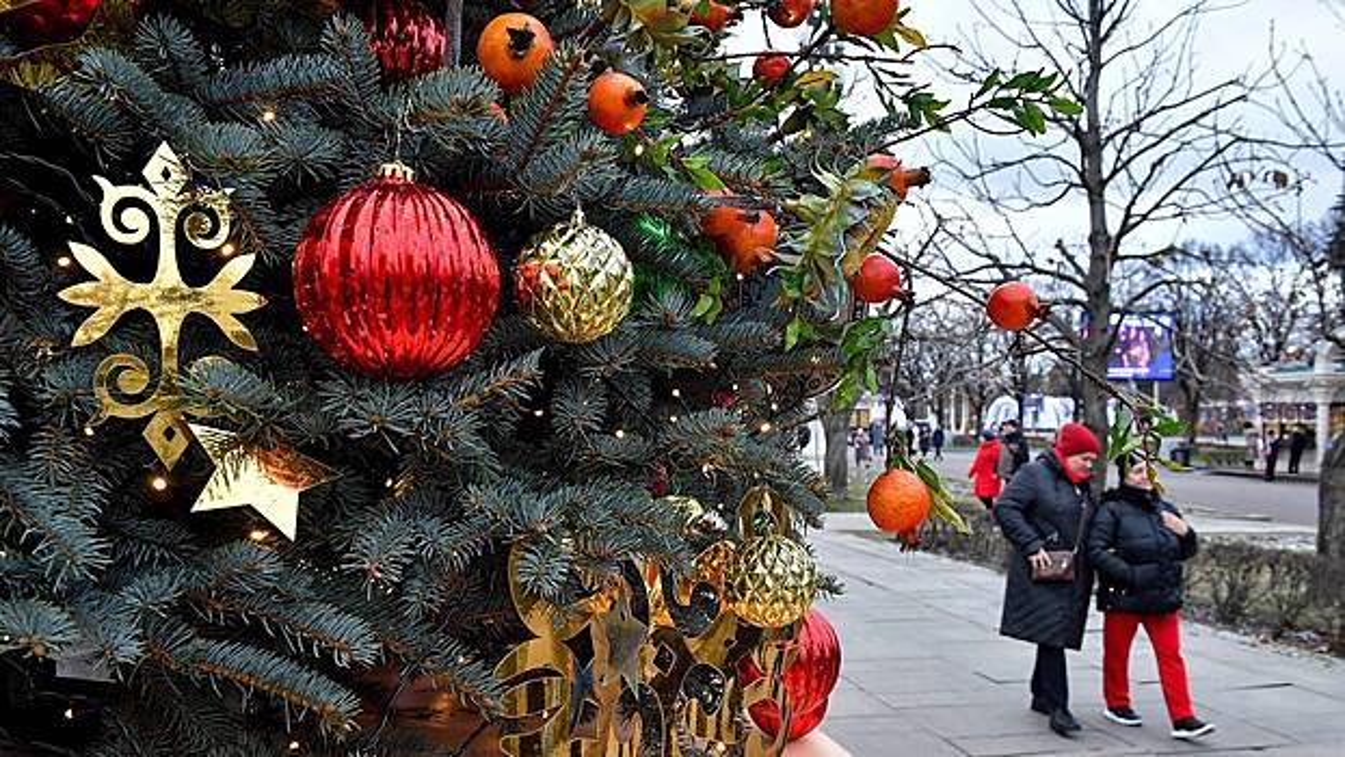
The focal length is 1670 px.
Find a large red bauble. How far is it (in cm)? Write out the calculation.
Pixel: (396, 280)
Opposite edges: (323, 208), (470, 351)
Size in the image = √((470 − 323)² + (351 − 208)²) = 205 px
Physical size ≈ 15.1 cm
Depth = focal length × physical size / size in the image = 1670 × 15.1 / 205 = 123.0 cm
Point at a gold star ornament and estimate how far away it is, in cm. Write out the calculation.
Pixel: (256, 479)
Opposite edges: (193, 433), (331, 479)
Size in the image = √((331 − 193)² + (479 − 433)²) = 145 px
Physical size ≈ 10.6 cm
Depth = focal length × physical size / size in the image = 1670 × 10.6 / 145 = 122.1 cm
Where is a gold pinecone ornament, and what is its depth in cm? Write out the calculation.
Pixel: (574, 282)
Opposite edges: (556, 226), (593, 338)
Size in the image = √((593 − 556)² + (338 − 226)²) = 118 px
Physical size ≈ 9.4 cm
Depth = focal length × physical size / size in the image = 1670 × 9.4 / 118 = 133.0 cm
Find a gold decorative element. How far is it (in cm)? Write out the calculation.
Pixel: (161, 295)
Opposite edges: (161, 459), (169, 148)
Size in the image = √((169 − 161)² + (459 − 148)²) = 311 px
Physical size ≈ 22.7 cm
Depth = focal length × physical size / size in the image = 1670 × 22.7 / 311 = 121.9 cm
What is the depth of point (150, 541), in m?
1.25
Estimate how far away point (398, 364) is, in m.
1.25
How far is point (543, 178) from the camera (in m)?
1.31
